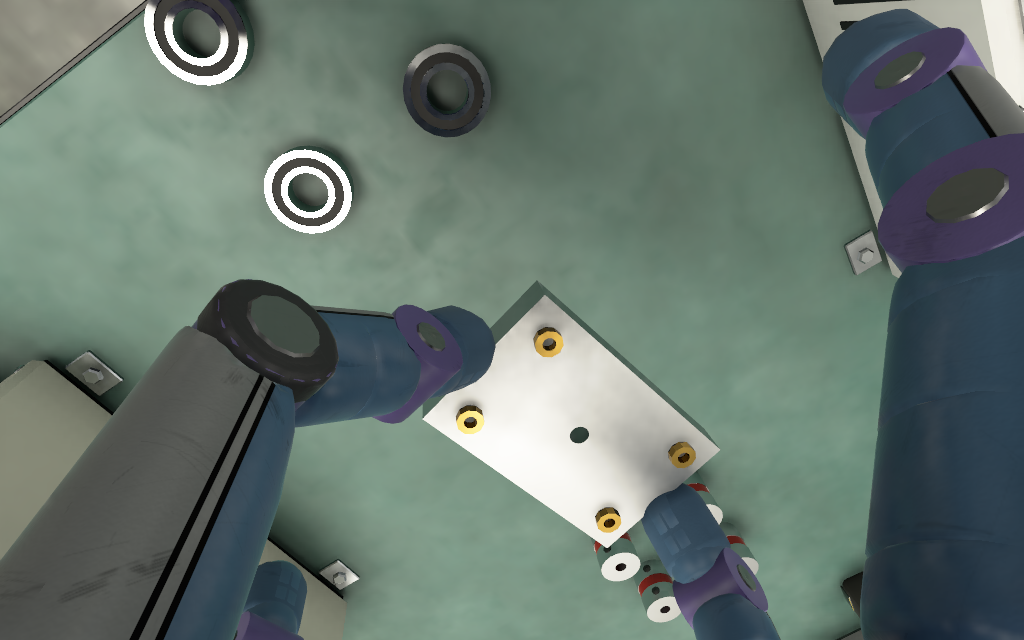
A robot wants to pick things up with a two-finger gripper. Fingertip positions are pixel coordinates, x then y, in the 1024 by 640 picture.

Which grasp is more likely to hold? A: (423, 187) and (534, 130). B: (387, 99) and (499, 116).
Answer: B

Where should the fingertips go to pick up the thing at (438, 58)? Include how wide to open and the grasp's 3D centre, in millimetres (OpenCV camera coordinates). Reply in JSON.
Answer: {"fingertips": [[384, 110], [507, 71]], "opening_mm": 63, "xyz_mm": [-32, -113, 289]}

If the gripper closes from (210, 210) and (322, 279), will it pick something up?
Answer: No

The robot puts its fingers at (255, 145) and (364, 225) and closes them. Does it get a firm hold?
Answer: Yes

